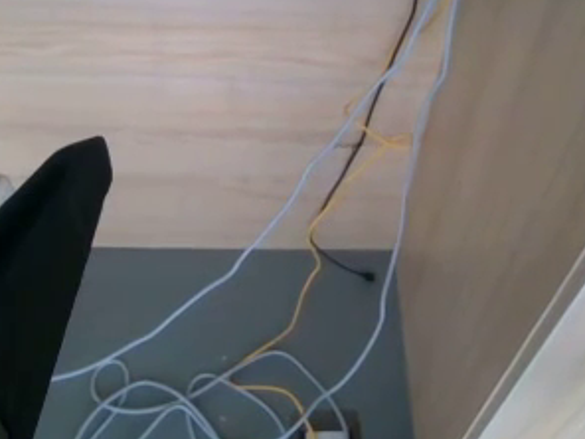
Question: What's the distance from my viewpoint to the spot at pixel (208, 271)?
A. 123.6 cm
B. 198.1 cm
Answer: A. 123.6 cm

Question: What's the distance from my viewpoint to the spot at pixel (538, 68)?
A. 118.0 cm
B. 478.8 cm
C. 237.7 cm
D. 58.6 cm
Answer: D. 58.6 cm

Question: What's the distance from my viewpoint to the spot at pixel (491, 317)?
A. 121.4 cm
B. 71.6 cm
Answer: B. 71.6 cm

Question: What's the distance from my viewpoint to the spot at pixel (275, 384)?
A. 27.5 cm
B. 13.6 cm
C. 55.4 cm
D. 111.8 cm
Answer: D. 111.8 cm

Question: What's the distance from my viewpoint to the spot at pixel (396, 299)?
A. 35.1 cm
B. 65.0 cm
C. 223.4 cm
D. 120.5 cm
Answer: D. 120.5 cm

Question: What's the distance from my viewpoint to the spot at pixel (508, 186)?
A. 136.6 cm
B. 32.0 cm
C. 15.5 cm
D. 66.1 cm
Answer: D. 66.1 cm

